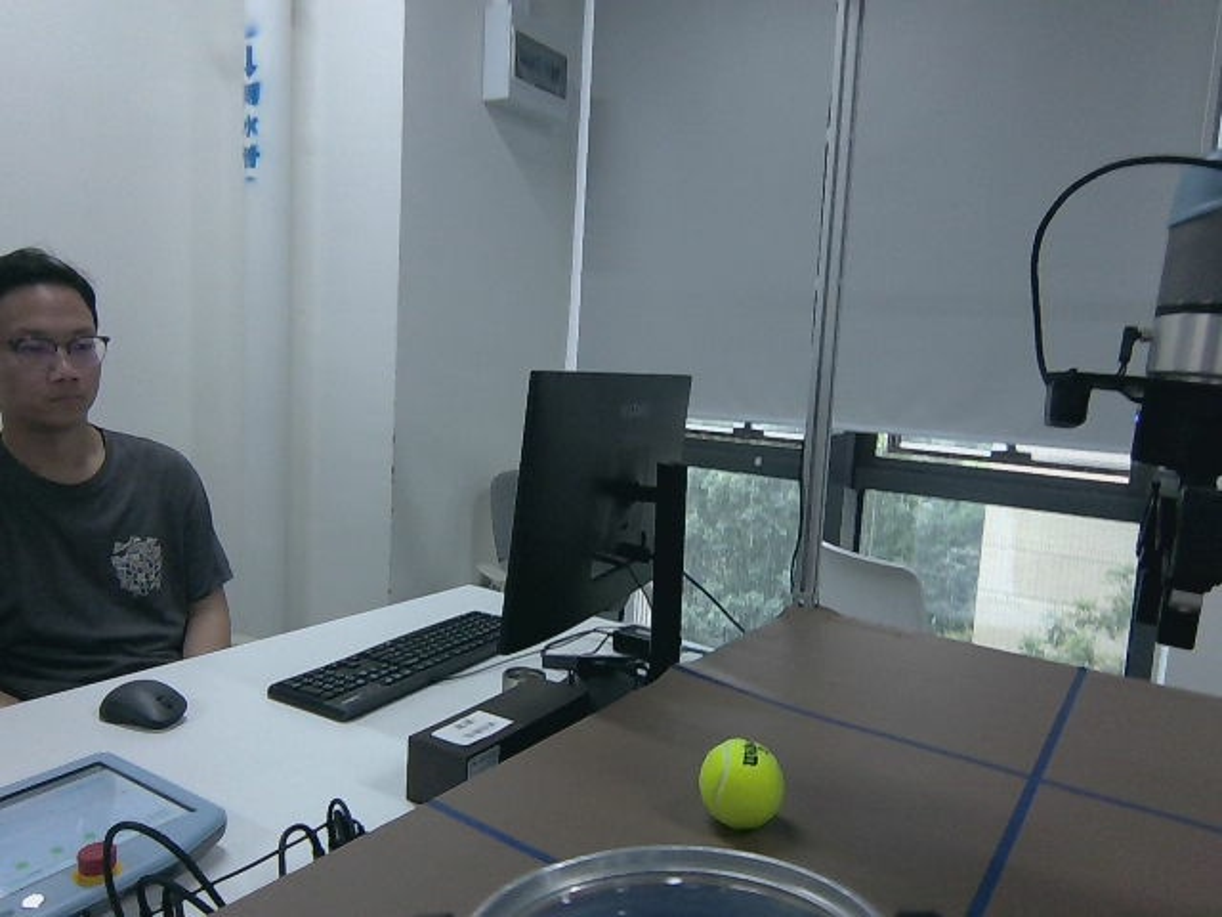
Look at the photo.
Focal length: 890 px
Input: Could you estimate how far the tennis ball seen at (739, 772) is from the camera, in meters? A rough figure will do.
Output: 0.69 meters.
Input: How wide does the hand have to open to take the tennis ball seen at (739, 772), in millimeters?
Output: 66 millimeters.
